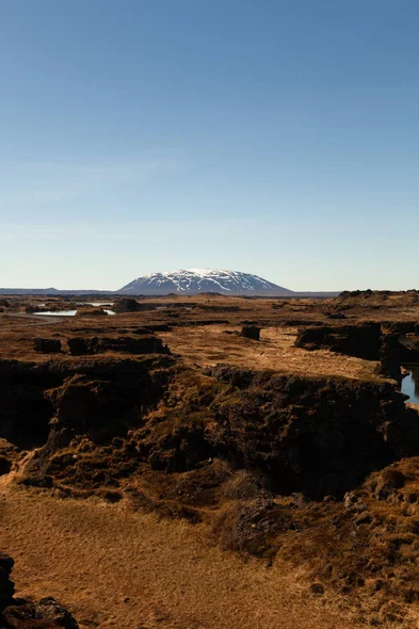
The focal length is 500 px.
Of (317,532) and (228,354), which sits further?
(228,354)

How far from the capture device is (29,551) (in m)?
31.1

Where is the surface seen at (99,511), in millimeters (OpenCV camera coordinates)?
(-7841, 14086, 35743)

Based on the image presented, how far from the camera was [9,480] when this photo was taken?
1601 inches

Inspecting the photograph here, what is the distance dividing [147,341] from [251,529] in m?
37.1

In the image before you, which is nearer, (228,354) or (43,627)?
(43,627)

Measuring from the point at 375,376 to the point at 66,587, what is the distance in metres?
48.0

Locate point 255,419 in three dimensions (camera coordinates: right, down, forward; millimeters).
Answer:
(3269, 7525, 35676)

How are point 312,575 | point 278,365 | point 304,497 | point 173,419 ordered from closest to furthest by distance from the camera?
1. point 312,575
2. point 304,497
3. point 173,419
4. point 278,365

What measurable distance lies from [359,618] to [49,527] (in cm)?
2084

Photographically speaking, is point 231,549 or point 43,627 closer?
point 43,627

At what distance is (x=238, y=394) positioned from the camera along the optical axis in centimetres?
3833

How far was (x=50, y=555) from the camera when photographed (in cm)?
3070

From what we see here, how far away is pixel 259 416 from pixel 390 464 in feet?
29.8

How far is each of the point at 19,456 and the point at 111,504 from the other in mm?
12099

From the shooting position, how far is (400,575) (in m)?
24.5

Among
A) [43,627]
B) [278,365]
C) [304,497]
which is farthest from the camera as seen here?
[278,365]

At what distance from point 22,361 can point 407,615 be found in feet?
128

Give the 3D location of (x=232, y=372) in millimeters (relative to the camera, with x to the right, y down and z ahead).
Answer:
(1940, 4847, 41368)

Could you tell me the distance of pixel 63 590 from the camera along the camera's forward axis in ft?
88.8

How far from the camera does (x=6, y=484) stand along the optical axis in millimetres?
39972

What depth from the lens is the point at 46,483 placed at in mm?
39187

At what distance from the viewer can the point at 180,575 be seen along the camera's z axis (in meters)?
28.1
